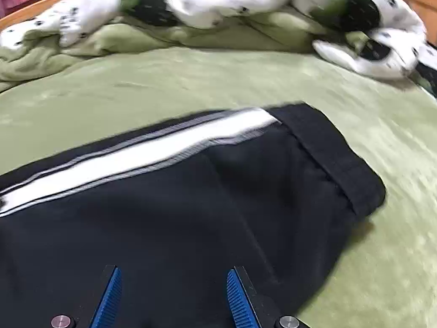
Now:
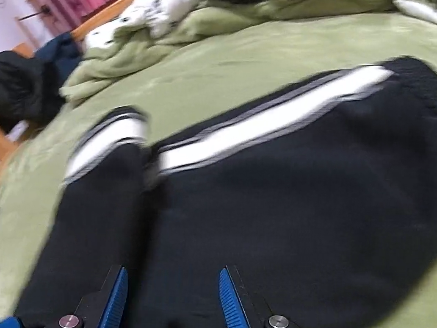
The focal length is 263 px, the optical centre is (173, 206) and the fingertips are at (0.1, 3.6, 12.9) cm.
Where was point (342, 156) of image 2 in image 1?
[204, 200]
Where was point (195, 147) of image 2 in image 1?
[61, 176]
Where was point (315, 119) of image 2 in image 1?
[182, 159]
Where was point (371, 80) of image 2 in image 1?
[252, 125]
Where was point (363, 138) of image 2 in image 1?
[232, 183]
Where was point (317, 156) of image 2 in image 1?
[178, 198]
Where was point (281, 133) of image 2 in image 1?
[146, 169]
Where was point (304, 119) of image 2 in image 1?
[172, 158]
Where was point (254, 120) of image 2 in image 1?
[123, 154]
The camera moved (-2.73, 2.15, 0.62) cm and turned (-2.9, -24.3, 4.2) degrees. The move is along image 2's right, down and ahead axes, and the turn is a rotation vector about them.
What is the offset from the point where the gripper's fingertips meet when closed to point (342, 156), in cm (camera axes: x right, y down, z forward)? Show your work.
Same point in image 1: (204, 200)
Lens distortion: too large to triangulate
Depth ≈ 18.5 cm
Right of the camera ≈ 14.3 cm
Down from the camera ≈ -4.2 cm
Offset = (right, down, depth) − fingertips = (14.3, -4.2, 18.5) − (0.1, 3.6, 12.9) = (14.2, -7.8, 5.6) cm
Is that point where the fingertips would close? no
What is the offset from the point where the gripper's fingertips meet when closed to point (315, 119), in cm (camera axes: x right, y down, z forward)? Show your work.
Same point in image 1: (182, 159)
Lens distortion: too large to triangulate
Depth ≈ 21.2 cm
Right of the camera ≈ 13.4 cm
Down from the camera ≈ -8.2 cm
Offset = (right, down, depth) − fingertips = (13.4, -8.2, 21.2) − (0.1, 3.6, 12.9) = (13.3, -11.8, 8.3) cm
Is that point where the fingertips would close? no
